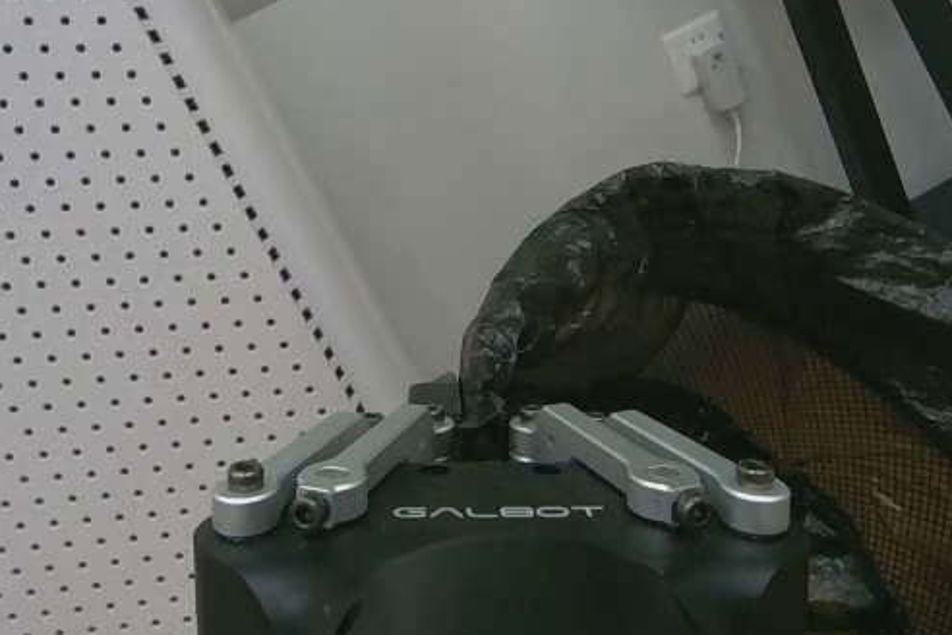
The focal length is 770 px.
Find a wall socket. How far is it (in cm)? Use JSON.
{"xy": [691, 41], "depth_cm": 98.8}
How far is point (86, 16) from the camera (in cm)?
41.3
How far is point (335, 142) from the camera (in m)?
0.96
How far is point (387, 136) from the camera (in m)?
0.97
